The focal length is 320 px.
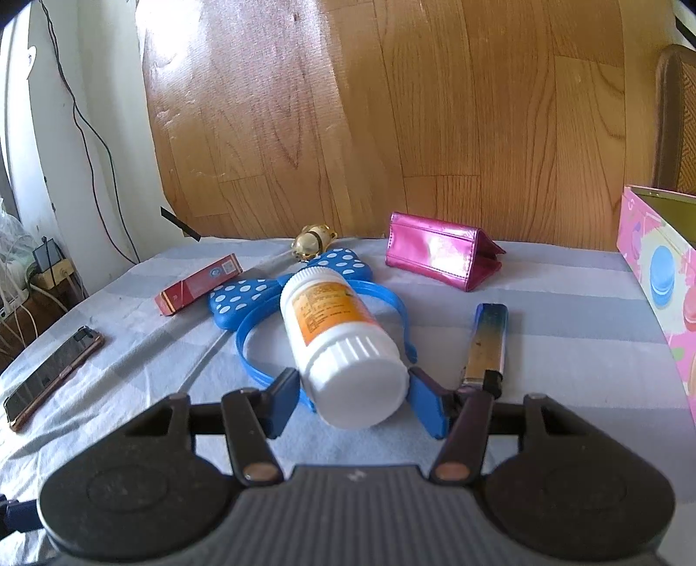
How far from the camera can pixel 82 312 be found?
0.356 meters

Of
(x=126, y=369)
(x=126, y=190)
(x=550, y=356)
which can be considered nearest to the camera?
(x=550, y=356)

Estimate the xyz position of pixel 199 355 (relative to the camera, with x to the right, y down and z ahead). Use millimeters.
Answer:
(-121, 43, 230)

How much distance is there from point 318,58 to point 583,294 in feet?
1.139

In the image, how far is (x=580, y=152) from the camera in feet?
0.834

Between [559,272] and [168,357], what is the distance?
34.7 cm

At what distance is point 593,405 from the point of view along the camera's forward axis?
0.133m

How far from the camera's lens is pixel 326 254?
328 mm

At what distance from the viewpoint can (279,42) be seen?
0.279 meters

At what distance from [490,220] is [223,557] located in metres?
0.371

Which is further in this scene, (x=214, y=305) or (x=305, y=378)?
(x=214, y=305)

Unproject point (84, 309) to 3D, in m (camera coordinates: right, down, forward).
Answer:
(-0.404, 0.014, 0.360)

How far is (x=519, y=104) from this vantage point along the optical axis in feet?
0.824

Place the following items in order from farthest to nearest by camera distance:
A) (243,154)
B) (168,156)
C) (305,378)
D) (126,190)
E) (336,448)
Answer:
(126,190) > (168,156) > (243,154) > (336,448) > (305,378)

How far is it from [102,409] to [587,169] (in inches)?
19.88

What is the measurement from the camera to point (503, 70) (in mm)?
234

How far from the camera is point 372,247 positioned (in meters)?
0.360

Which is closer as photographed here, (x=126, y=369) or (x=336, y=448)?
(x=336, y=448)

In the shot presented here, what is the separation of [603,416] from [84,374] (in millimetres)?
406

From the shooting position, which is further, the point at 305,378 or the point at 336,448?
the point at 336,448

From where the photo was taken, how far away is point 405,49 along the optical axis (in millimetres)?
250

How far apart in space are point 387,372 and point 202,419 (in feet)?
0.229

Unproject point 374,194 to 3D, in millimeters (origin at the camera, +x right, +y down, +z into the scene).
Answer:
(22, -122, 364)
